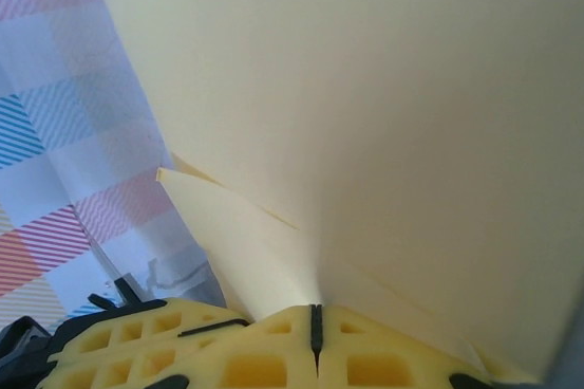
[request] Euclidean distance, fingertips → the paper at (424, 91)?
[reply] Looks like 6.4 cm.
